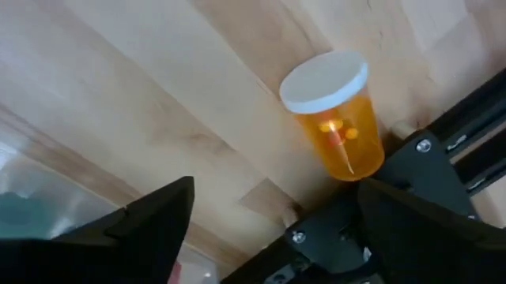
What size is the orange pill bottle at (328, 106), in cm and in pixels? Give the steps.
Actual span ≈ 7.5 cm
Opposite edges: (319, 55), (342, 180)
Apparent span = √((342 - 319)² + (180 - 55)²) = 127 px
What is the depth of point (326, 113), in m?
0.125
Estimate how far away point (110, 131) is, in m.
0.153
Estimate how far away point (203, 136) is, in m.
0.165
